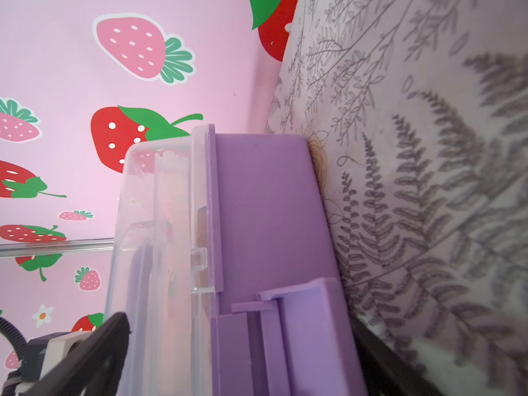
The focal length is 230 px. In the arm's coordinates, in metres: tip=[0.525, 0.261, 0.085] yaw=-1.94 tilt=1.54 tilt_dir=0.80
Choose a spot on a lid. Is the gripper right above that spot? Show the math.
Lid: at (176, 268)
Going straight down, the gripper lands at: (290, 323)
Gap right in the image ≈ -0.031 m
Gap up in the image ≈ 0.011 m
Image right, in the arm's axes = (cos(yaw), sin(yaw)) = (cos(-1.94), sin(-1.94)) = (-0.361, -0.933)
Image up, in the arm's axes = (-sin(yaw), cos(yaw)) = (0.933, -0.361)
Move = gap right × image right + gap up × image up = -0.031 × (-0.361, -0.933) + 0.011 × (0.933, -0.361) = (0.021, 0.025) m
Goal = tip + move = (0.525, 0.261) + (0.021, 0.025) = (0.546, 0.286) m
Length of the move = √(0.021² + 0.025²) = 0.033 m
Lined up (within 0.02 m)? 0.033 ≥ 0.02, so no
